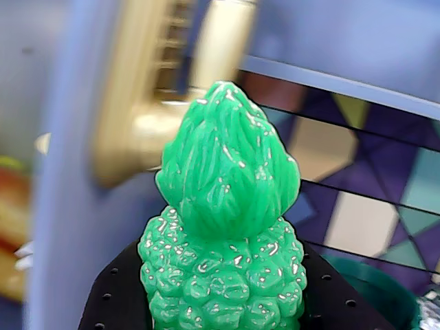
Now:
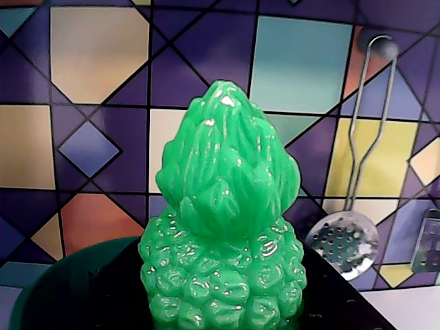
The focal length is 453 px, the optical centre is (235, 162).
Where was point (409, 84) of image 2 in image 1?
out of view
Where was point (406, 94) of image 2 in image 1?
out of view
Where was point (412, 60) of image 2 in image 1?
out of view
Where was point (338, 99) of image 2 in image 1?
out of view
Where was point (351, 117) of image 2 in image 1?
out of view
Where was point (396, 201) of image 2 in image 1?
out of view
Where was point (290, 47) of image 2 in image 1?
out of view
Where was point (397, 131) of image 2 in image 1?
out of view
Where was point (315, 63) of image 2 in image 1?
out of view
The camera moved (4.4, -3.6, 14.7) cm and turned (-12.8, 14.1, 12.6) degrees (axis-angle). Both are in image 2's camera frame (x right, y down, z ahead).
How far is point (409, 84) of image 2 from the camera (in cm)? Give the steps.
Same point in image 1: out of view, so can't triangulate
Depth by eye ≈ 26.8 cm
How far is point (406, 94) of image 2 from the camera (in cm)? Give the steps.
Same point in image 1: out of view, so can't triangulate
Depth by eye ≈ 27.1 cm
